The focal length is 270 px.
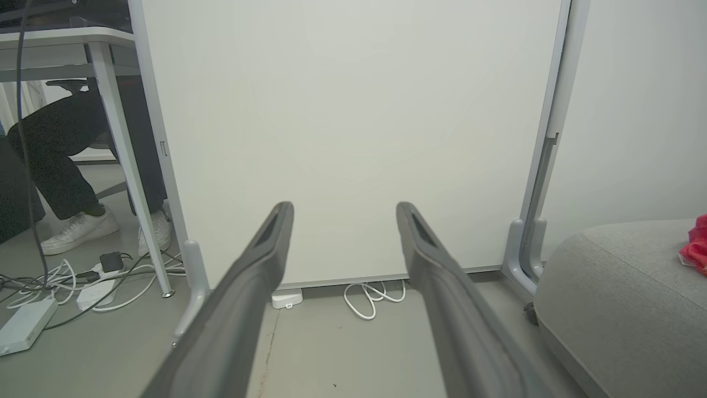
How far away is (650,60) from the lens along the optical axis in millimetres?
680

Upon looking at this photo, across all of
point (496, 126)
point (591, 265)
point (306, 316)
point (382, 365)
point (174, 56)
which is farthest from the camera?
point (306, 316)

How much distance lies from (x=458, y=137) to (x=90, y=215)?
63.90 inches

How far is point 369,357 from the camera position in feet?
2.16

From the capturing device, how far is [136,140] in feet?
3.06

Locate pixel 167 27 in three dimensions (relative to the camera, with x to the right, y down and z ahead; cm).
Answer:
(-39.5, -34.8, 55.6)

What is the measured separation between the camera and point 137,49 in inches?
22.22

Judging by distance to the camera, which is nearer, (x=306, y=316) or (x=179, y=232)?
(x=179, y=232)

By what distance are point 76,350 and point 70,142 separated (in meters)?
0.87

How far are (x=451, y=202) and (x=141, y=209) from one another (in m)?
0.92

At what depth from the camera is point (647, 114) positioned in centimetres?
73.4

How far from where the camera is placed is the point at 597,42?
2.156 ft

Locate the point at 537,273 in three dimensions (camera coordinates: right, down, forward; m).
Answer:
(0.579, 0.261, 0.836)

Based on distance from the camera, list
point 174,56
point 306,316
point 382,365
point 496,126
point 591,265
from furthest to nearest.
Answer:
1. point 306,316
2. point 496,126
3. point 382,365
4. point 174,56
5. point 591,265

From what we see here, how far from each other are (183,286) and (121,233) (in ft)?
2.21

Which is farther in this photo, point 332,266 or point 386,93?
point 332,266

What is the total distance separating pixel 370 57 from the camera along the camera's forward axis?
0.62 meters

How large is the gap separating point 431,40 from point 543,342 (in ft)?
2.67

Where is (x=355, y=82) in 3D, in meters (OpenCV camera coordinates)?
(0.005, -0.256, 0.636)

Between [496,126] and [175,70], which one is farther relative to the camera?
[496,126]

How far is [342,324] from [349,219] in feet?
0.97

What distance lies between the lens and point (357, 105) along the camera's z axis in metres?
0.66

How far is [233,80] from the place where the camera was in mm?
606
